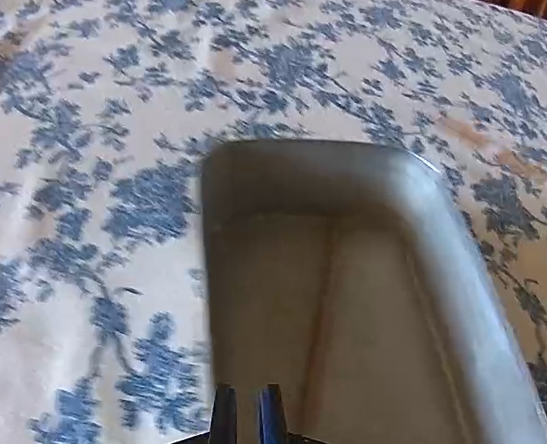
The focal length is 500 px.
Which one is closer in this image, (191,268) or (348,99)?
(191,268)

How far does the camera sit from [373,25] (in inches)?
20.23

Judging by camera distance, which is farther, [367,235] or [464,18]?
[464,18]

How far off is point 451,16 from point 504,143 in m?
0.287

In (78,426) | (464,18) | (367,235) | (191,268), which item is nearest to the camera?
(78,426)

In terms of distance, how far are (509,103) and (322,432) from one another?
1.246ft

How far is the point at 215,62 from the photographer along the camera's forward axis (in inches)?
15.92

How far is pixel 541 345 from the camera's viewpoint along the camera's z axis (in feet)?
0.813

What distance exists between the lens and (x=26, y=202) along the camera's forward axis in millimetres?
270

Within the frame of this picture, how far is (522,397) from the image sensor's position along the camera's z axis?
17.4 cm

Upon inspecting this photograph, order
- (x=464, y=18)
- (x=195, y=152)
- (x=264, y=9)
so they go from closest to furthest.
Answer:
(x=195, y=152) → (x=264, y=9) → (x=464, y=18)

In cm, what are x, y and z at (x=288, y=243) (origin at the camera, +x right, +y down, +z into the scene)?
(0.8, 1.2, 27.0)

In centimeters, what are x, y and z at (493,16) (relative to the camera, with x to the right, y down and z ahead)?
(31.7, -30.2, 63.4)

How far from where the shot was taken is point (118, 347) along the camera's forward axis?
21.5cm

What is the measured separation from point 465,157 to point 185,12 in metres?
0.306

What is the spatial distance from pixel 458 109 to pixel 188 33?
24.9cm

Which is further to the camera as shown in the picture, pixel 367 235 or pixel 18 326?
pixel 367 235

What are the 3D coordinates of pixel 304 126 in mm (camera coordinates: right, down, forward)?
(23, -68, 353)

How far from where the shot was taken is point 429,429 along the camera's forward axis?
0.207 metres

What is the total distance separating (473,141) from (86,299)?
309 millimetres

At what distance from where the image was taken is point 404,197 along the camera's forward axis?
270 mm

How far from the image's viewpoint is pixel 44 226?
259mm

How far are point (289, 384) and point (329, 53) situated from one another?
12.84 inches
